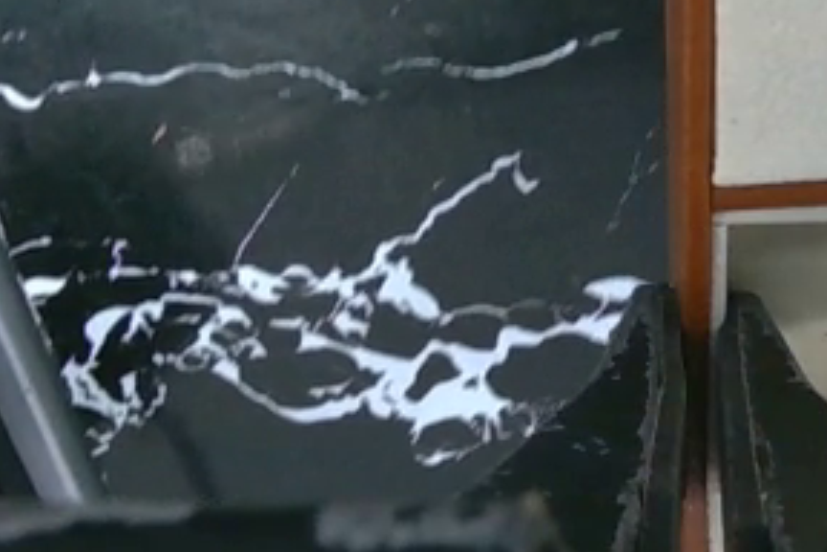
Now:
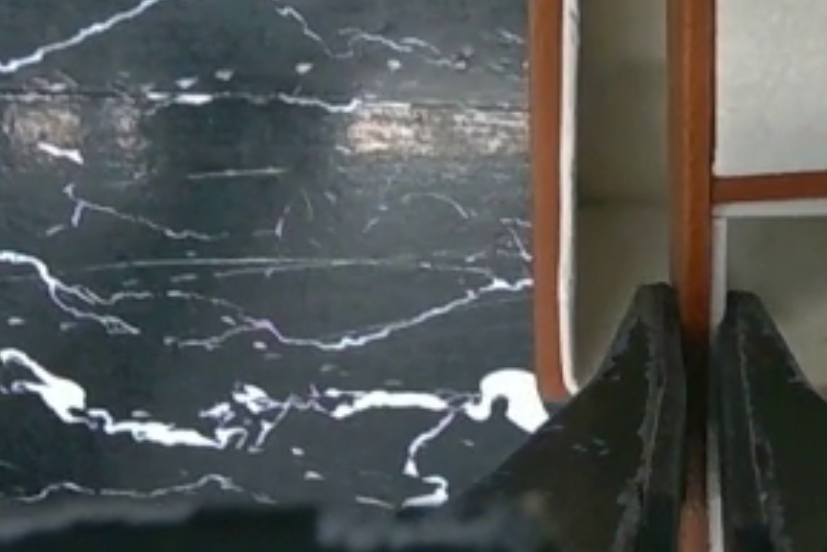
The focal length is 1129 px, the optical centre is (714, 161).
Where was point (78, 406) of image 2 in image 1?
out of view
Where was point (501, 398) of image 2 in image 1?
out of view
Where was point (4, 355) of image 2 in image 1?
out of view
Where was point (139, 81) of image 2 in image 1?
out of view
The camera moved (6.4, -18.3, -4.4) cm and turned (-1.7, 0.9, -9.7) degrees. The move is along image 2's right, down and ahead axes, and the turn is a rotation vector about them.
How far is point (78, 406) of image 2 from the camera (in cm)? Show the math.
In image 1: out of view, so can't triangulate
Estimated depth ≈ 25.0 cm
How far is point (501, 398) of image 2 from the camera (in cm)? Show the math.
In image 1: out of view, so can't triangulate
Estimated depth ≈ 26.1 cm
